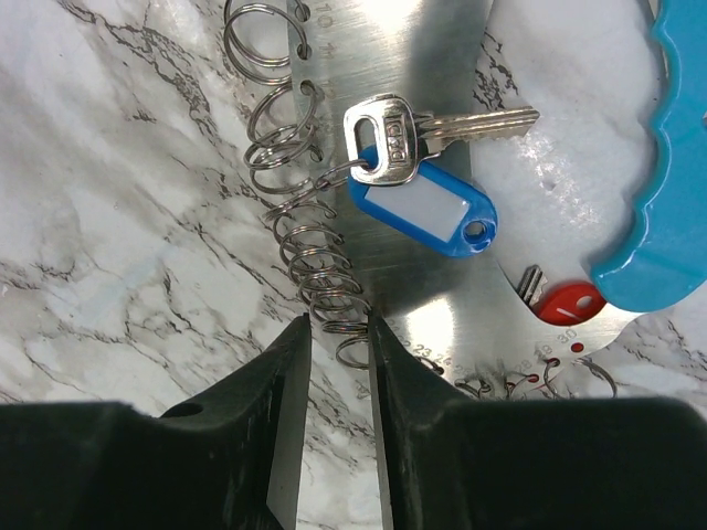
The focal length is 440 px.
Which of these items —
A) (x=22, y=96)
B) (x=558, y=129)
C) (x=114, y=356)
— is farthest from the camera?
(x=114, y=356)

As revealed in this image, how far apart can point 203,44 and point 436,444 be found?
13.2 cm

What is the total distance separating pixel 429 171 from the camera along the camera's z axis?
0.129 m

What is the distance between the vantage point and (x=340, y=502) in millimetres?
220

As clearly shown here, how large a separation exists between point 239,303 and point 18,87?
10.4 cm

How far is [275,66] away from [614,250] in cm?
12.0

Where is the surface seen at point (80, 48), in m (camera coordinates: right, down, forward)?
(-0.087, -0.069, 0.135)

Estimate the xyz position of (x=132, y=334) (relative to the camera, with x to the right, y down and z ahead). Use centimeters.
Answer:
(-9.8, 2.9, 18.8)

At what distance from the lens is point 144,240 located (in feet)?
0.540

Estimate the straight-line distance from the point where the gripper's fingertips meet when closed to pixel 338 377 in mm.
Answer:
41

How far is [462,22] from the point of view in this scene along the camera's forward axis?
4.52 inches

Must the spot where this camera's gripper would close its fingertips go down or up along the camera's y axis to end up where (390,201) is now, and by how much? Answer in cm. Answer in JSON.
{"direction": "up", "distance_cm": 4.0}

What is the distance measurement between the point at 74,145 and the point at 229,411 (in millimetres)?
129

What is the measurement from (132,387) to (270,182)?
12.9 cm

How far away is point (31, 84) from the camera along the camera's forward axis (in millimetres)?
143

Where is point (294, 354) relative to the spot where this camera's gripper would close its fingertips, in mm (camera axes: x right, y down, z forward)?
(-10, 3, -39)

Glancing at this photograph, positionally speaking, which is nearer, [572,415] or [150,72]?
[572,415]

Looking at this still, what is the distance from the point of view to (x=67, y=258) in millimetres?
175

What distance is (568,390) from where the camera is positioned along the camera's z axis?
0.166 m

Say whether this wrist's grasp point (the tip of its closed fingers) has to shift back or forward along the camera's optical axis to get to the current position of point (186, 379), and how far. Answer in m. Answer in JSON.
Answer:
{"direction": "forward", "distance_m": 0.047}

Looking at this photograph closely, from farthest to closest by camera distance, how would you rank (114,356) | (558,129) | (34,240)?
1. (114,356)
2. (34,240)
3. (558,129)

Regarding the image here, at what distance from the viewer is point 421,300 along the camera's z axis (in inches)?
6.19

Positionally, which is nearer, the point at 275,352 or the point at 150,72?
the point at 275,352

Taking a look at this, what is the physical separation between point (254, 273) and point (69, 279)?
84 mm

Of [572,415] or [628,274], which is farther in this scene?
[628,274]

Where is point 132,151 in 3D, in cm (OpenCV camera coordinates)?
(-7.7, -4.0, 14.9)

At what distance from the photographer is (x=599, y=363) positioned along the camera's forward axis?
0.158m
